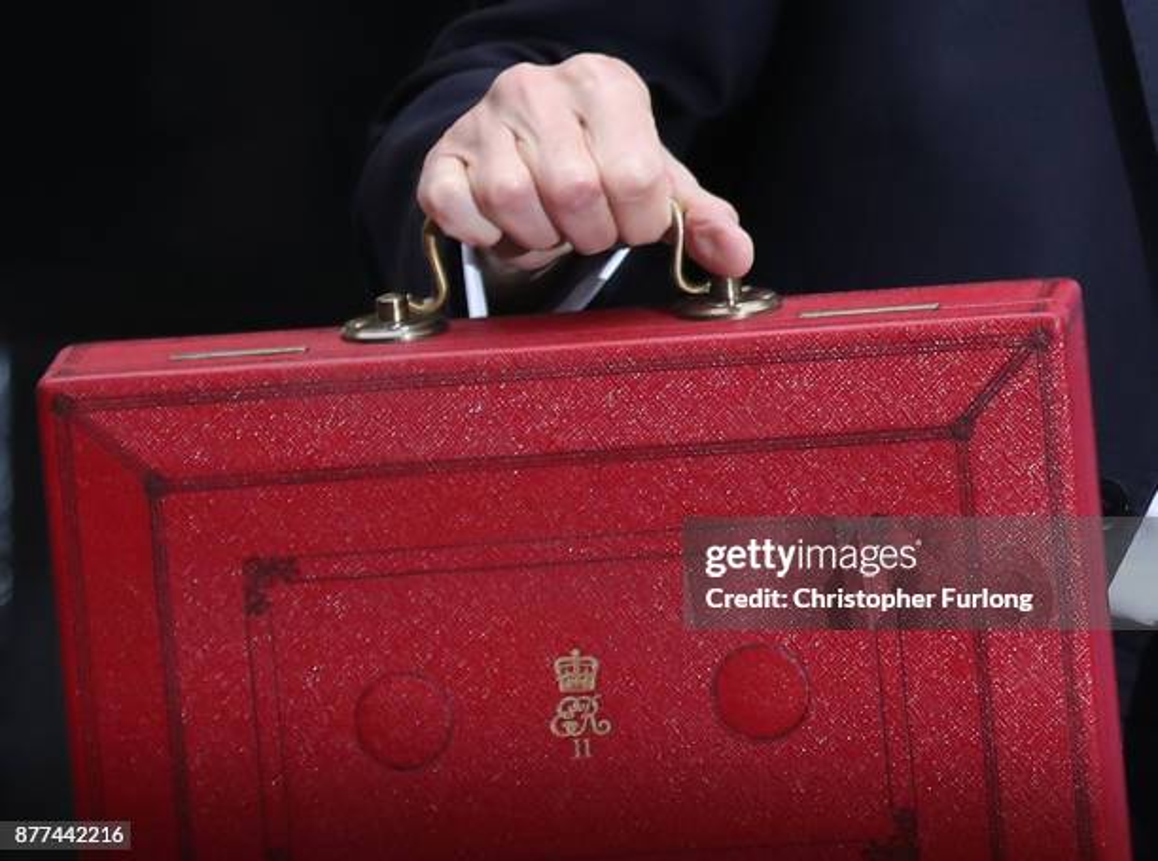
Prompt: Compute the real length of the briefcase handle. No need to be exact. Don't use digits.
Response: five inches

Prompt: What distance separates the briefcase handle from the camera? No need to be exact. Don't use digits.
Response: thirty-six inches

